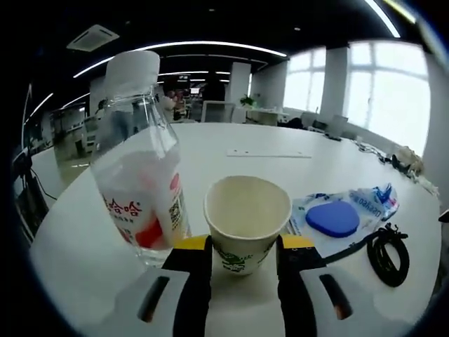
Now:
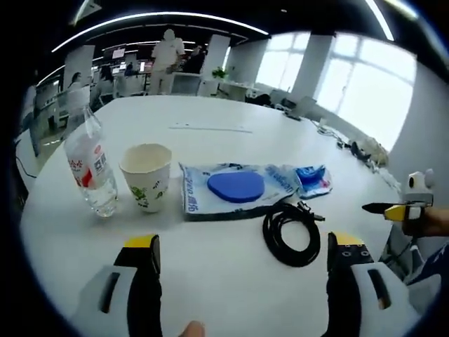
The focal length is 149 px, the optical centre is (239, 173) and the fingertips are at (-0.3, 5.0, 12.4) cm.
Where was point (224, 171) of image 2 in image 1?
[315, 203]
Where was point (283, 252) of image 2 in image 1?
[391, 274]
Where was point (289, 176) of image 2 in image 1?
[371, 200]
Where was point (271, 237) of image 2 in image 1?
[387, 263]
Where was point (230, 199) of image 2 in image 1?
[337, 235]
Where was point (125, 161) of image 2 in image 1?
[212, 204]
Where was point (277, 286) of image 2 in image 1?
out of view
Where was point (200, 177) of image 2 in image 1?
[298, 213]
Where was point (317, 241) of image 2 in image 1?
[407, 259]
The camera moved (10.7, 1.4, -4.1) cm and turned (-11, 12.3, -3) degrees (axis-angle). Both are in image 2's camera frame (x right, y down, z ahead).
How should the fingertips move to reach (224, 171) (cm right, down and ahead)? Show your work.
Same point in image 1: (315, 203)
Lens distortion: too large to triangulate
Depth by eye: about 29.6 cm
Right of the camera = (x - centre x) * depth / focal length = (224 - 239) * 29.6 / 149 = -3.0 cm
Down from the camera = (y - centre y) * depth / focal length = (171 - 173) * 29.6 / 149 = -0.4 cm
Offset = (right, down, depth) - fingertips = (-3.0, -0.4, 29.6) - (-0.3, 5.0, 12.4) = (-2.7, -5.4, 17.2) cm
Would the fingertips close on that exact spot? no
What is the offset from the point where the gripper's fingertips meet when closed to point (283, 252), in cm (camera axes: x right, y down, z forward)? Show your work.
Same point in image 1: (391, 274)
Lens distortion: too large to triangulate
Depth by eye: about 18.0 cm
Right of the camera: about 6.2 cm
Down from the camera: about 11.0 cm
Offset = (right, down, depth) - fingertips = (6.2, 11.0, 18.0) - (-0.3, 5.0, 12.4) = (6.5, 6.0, 5.6) cm
Would the fingertips close on that exact spot? no
